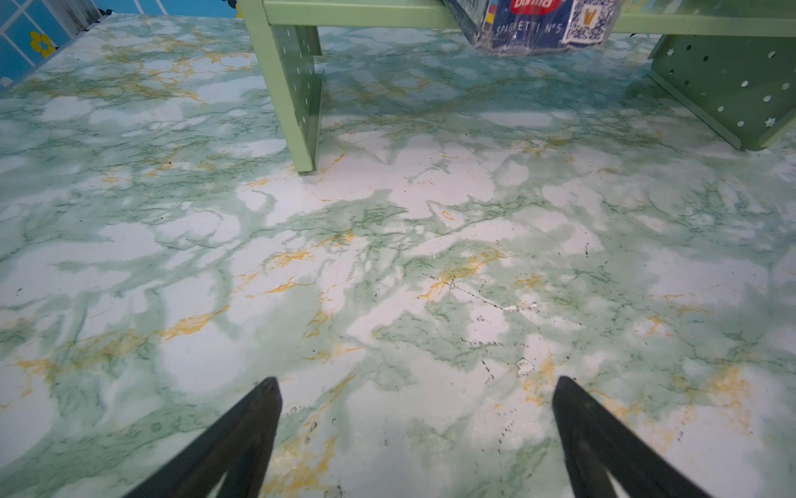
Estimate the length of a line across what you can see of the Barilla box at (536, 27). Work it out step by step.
Physical size ≈ 6.6 cm
Opposite edges: (461, 27), (612, 27)
Apparent size = 612 − 461 = 151 px
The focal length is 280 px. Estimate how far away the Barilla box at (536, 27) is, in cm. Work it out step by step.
Depth = focal length × physical size / apparent size = 280 × 6.6 / 151 = 12.2 cm
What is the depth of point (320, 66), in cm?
36.9
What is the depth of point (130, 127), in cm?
27.3
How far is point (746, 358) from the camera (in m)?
0.19
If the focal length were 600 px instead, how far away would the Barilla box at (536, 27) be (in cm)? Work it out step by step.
Depth = focal length × physical size / apparent size = 600 × 6.6 / 151 = 26.2 cm
